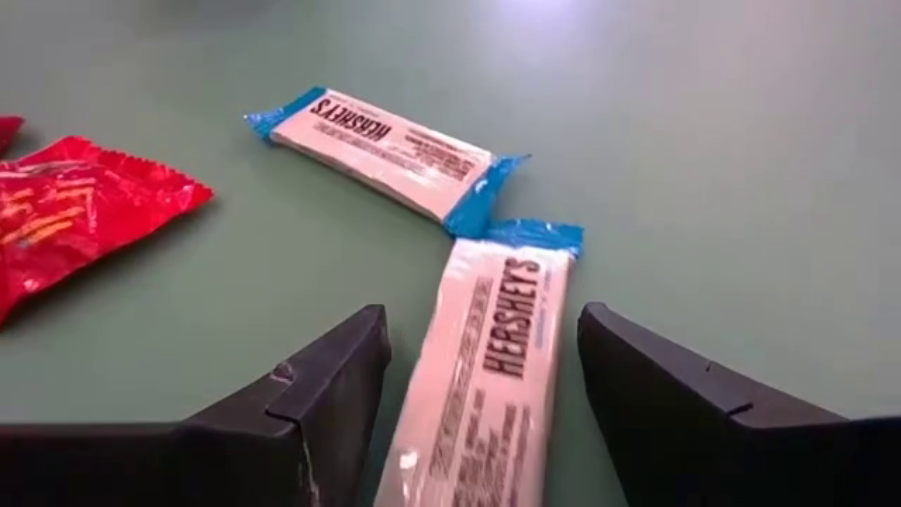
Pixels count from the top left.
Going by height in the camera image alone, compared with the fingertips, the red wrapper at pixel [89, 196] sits higher.
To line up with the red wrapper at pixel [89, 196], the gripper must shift left.
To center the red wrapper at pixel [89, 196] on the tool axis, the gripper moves 11.8 cm to the left and 2.4 cm up.
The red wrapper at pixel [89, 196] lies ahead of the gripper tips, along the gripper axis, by 3.7 cm.
